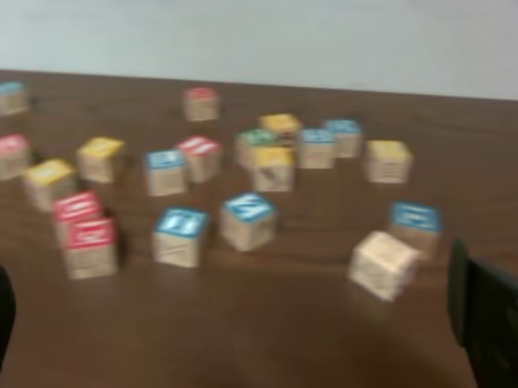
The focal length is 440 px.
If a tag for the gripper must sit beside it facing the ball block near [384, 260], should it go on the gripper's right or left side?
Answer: right
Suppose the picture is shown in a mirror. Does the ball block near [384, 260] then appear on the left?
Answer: yes
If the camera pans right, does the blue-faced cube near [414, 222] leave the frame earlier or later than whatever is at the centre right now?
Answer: later
